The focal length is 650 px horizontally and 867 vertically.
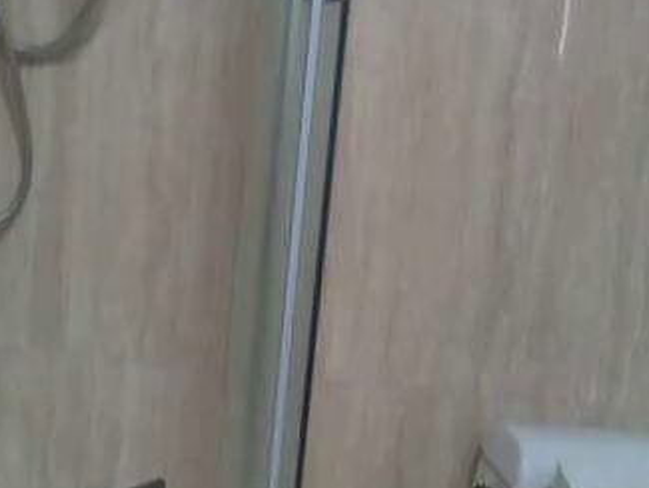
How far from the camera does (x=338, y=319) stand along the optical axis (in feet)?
3.53

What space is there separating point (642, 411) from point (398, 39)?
2.219 ft

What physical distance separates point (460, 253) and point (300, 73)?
552 mm

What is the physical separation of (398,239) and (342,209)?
10.4 cm

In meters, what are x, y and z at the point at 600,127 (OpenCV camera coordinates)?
(0.476, -0.151, 1.165)

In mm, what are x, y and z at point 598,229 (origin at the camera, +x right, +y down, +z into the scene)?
(477, -18, 1171)

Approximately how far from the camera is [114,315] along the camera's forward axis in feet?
3.29

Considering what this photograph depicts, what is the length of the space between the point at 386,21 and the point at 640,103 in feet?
1.55

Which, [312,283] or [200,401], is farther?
[200,401]

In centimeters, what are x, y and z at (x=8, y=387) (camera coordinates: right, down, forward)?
(-49.1, 16.6, 97.9)

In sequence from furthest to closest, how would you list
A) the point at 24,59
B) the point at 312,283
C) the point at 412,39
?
the point at 412,39 → the point at 24,59 → the point at 312,283

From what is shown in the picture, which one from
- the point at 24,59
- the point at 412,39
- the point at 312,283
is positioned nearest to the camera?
the point at 312,283

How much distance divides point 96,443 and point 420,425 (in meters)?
0.54

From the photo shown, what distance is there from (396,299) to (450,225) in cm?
13.0

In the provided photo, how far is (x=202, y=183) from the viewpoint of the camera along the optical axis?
101.6 centimetres

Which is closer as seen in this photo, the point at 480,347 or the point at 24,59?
the point at 24,59

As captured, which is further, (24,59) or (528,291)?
(528,291)

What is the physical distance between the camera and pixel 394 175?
1085 mm

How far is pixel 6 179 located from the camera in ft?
3.15

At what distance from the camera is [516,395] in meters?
1.15

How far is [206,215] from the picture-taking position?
40.14 inches

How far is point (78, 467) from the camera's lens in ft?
3.31

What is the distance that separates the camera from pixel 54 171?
972mm
